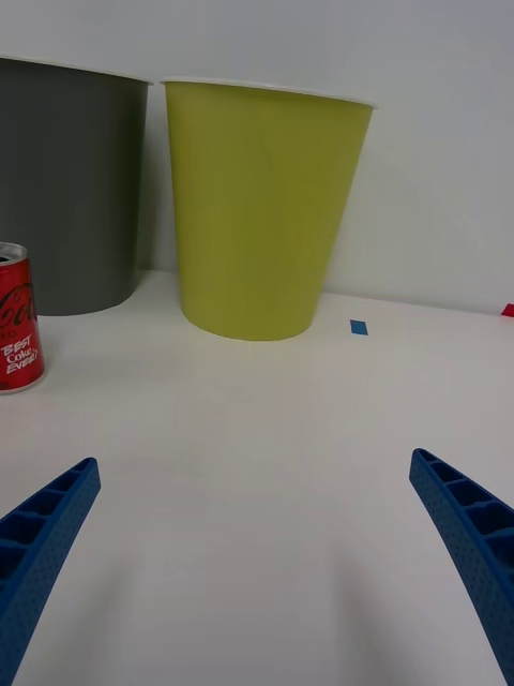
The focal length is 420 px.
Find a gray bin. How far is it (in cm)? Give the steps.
Pixel: (70, 163)
Opposite edges: (73, 68), (73, 313)
Size in the image = 313 − 68 = 245 px
True size ≈ 22.7 cm
Depth = focal length × true size ÷ size in the image = 420 × 22.7 ÷ 245 = 38.9 cm
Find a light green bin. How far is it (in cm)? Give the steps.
Pixel: (259, 198)
Opposite edges: (230, 337), (270, 88)
Size in the image = √((270 − 230)² + (337 − 88)²) = 252 px
True size ≈ 22.9 cm
Depth = focal length × true size ÷ size in the image = 420 × 22.9 ÷ 252 = 38.2 cm
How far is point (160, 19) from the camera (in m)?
0.46
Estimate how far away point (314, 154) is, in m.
0.35
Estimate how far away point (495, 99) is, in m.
0.47
